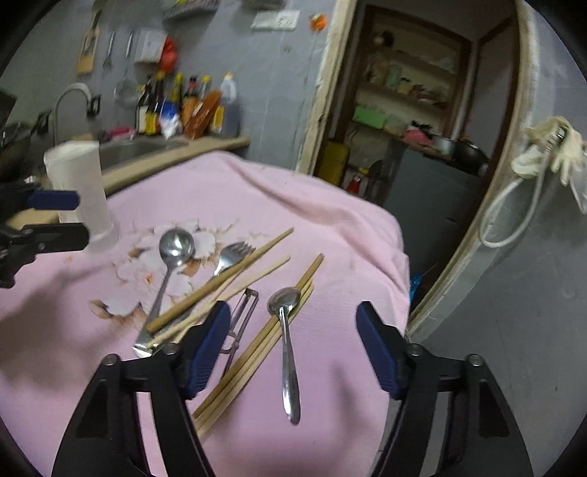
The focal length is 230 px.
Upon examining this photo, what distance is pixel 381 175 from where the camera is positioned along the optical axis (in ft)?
4.332

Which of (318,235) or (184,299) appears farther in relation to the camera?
(318,235)

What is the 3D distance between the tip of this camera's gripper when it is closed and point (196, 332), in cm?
6.2

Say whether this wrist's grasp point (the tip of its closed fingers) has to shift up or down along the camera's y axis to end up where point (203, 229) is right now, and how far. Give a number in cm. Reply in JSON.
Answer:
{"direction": "up", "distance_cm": 5.7}

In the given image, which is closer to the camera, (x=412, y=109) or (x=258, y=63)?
(x=258, y=63)

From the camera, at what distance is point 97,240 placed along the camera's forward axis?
20.6 centimetres

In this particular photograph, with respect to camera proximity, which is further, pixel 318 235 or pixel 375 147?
pixel 375 147

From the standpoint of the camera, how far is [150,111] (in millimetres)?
623

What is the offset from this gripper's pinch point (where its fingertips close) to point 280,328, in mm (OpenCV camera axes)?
(-11, 37, 61)

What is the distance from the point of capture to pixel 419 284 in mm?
1063

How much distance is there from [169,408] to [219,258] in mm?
208

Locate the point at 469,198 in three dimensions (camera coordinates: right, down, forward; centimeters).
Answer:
(93.3, -24.3, 89.3)

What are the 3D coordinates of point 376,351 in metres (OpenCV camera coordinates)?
(0.036, 0.045, 0.083)

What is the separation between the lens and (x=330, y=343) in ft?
0.613

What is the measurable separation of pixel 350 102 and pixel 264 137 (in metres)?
1.255

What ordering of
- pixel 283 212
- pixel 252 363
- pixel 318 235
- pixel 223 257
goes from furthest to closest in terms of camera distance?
pixel 283 212 > pixel 318 235 > pixel 223 257 > pixel 252 363

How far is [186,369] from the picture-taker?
64 millimetres

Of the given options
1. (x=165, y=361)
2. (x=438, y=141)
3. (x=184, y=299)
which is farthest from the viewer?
(x=438, y=141)

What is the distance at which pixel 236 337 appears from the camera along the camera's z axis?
17.9 cm

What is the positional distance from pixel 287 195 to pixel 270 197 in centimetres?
3.3

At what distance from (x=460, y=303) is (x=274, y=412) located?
97.6 cm

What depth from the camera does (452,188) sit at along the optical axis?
906mm

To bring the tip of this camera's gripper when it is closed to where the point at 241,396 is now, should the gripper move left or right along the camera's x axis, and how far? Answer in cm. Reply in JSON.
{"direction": "left", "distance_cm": 3.7}

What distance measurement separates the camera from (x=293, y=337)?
189mm

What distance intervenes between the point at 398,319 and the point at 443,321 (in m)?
0.860

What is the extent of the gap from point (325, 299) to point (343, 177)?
68.54 inches

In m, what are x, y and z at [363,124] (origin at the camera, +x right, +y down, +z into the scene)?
(0.608, -1.012, 1.634)
